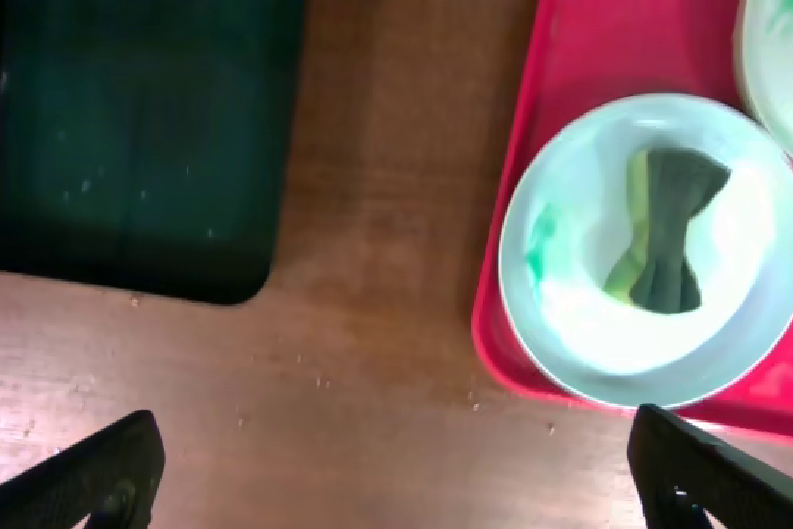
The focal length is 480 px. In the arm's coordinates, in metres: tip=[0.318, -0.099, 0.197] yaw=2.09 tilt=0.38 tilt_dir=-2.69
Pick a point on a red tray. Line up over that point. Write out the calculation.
Red tray: pixel (527, 124)
Going straight down, the gripper lands at: (388, 293)
Offset right in the image: about 0.085 m
Offset up in the image: about 0.106 m
Image right, in the arm's axes = (cos(yaw), sin(yaw)) = (cos(2.09), sin(2.09)) = (-0.496, 0.868)
Image up, in the arm's axes = (-sin(yaw), cos(yaw)) = (-0.868, -0.496)
Move = offset right * image right + offset up * image up = 0.085 * (-0.496, 0.868) + 0.106 * (-0.868, -0.496) = (-0.134, 0.021) m
Goal = tip + move = (0.318, -0.099) + (-0.134, 0.021) = (0.184, -0.078) m
Length of the move = sqrt((-0.134)^2 + 0.021^2) = 0.136 m
Lined up before the move (within 0.02 m)? 0.136 >= 0.02, so no
